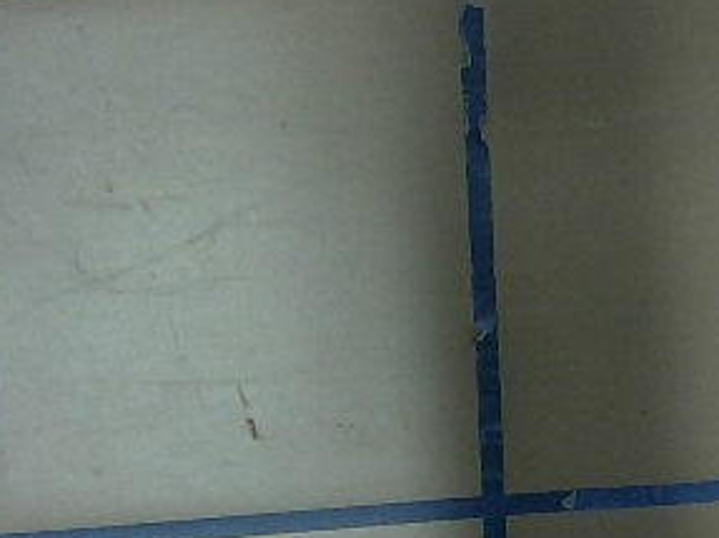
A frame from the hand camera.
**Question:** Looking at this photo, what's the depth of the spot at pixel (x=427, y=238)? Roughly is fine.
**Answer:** Estimated at 48 centimetres.

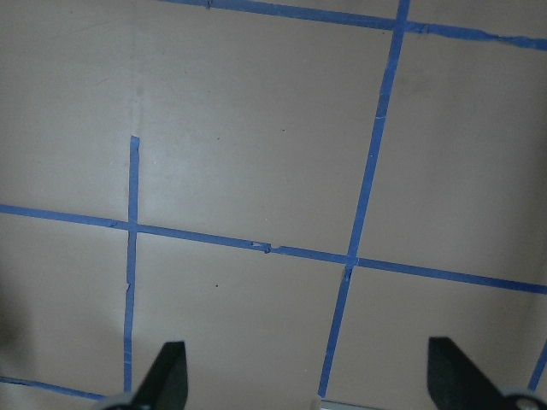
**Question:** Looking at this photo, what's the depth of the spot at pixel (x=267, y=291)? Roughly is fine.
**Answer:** Estimated at 45 centimetres.

